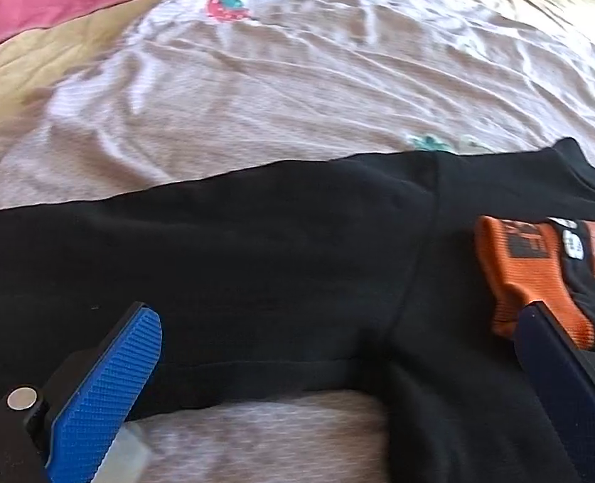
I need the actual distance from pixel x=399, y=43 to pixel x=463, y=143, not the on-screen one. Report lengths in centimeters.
Somewhere around 16.0 centimeters.
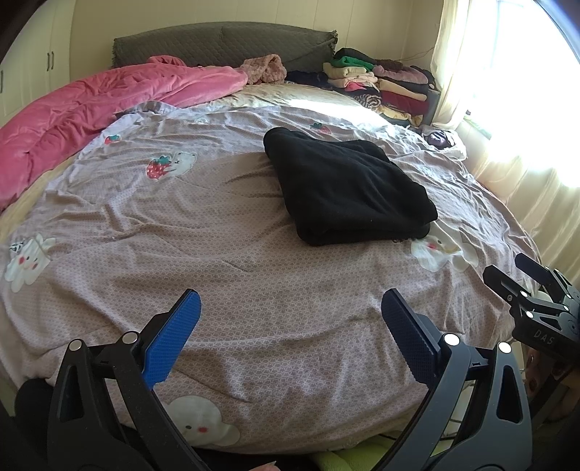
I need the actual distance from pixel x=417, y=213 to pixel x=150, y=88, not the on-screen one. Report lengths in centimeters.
Somewhere around 92.3 centimeters.
